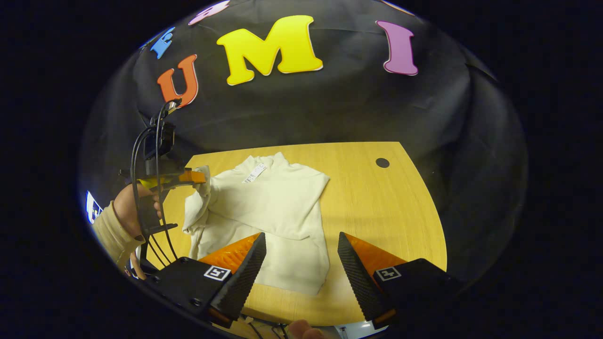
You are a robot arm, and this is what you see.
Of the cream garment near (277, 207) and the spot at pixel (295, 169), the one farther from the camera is the spot at pixel (295, 169).
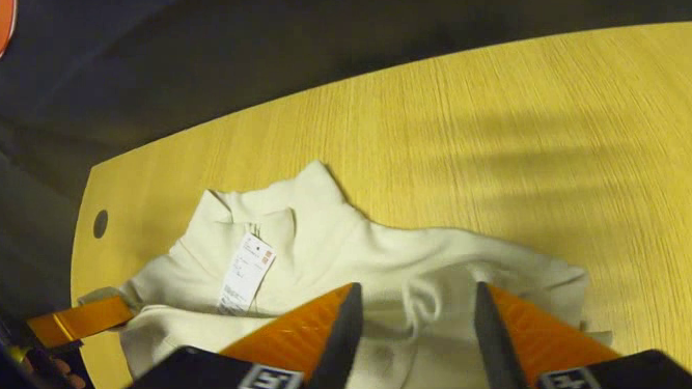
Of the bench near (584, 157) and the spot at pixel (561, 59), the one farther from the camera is the spot at pixel (561, 59).
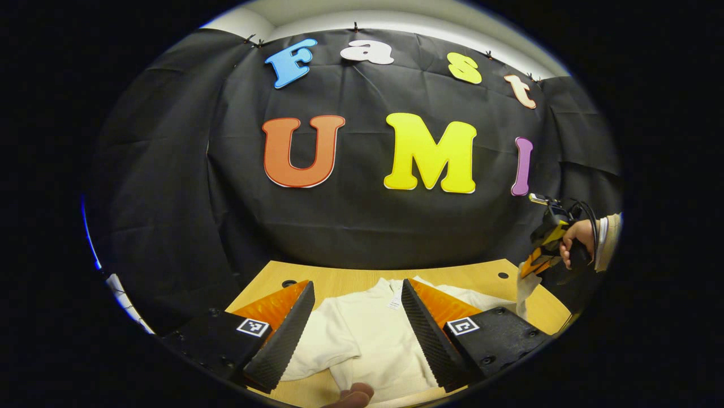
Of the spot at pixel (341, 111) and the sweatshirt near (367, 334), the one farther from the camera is the spot at pixel (341, 111).
